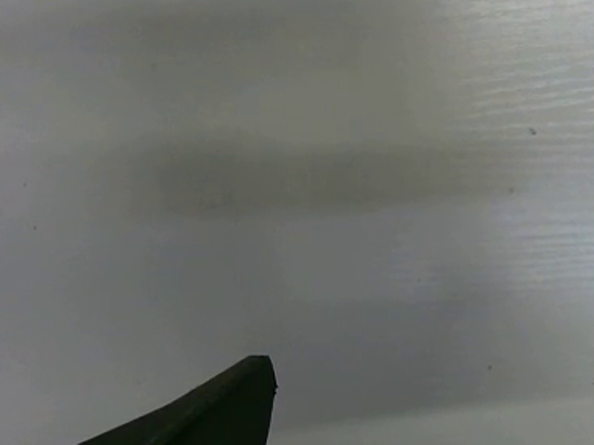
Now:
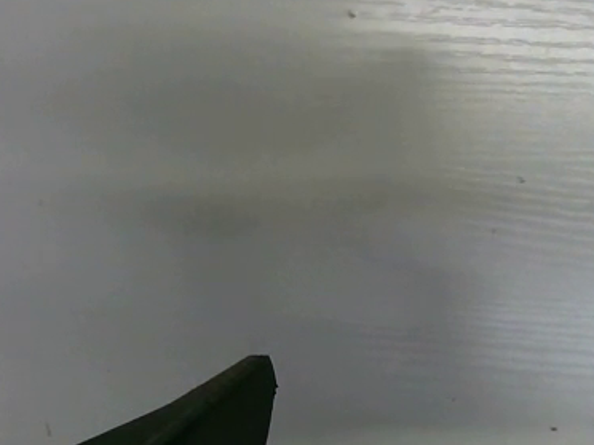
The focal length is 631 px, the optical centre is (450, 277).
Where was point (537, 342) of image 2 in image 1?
[571, 298]
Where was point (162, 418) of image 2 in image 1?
on the gripper
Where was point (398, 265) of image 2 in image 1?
[414, 239]
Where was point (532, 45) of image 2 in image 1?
out of view
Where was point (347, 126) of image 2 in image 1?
[337, 100]
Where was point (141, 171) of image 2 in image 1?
[133, 179]
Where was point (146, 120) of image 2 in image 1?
[127, 125]
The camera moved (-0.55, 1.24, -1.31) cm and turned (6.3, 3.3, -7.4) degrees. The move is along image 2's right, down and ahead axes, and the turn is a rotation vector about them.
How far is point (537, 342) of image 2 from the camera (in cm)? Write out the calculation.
In image 1: (571, 298)
Lens distortion: small
Corrected for the turn = (571, 298) rotated by (-6.3, -3.3, 7.4) degrees = (527, 380)
Shift in y = 380 - 342 = 38 px
Pixels from centre = 380 - 277 = 103 px
Depth = (focal length · move down - pixels from centre · move ahead) / shift = (631 · 1.24 - 103 · (-1.31)) / 38 = (782.44 - (-134.93)) / 38 = 917.37 / 38 = 24.1 cm
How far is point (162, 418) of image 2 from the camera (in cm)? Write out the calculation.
In image 1: it moves with the camera, so can't triangulate
Depth by eye ≈ 10.3 cm
